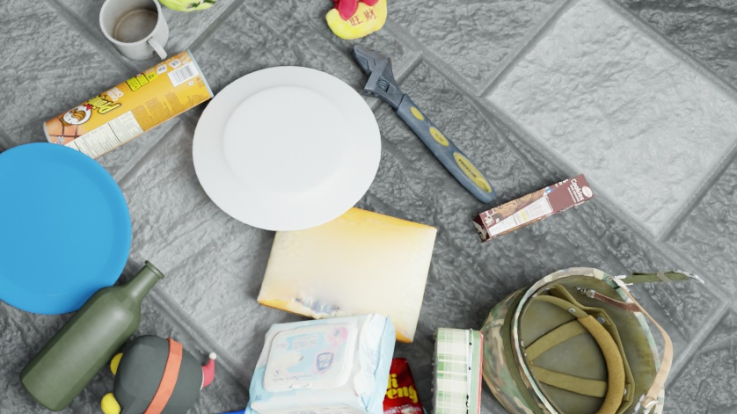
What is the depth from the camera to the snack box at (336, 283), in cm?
100.4
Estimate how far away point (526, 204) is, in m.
1.01
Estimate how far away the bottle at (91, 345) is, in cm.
100.6
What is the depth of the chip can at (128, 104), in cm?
107.8
